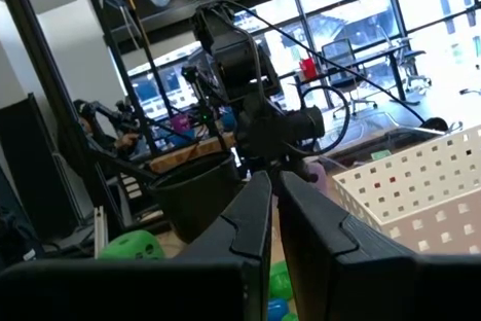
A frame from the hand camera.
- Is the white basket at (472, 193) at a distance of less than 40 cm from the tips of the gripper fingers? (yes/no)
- Yes
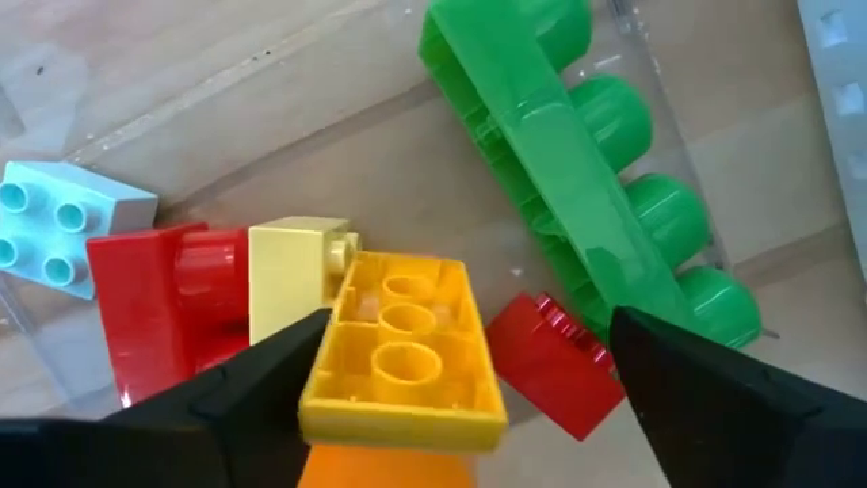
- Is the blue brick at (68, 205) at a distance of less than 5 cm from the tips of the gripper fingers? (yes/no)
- No
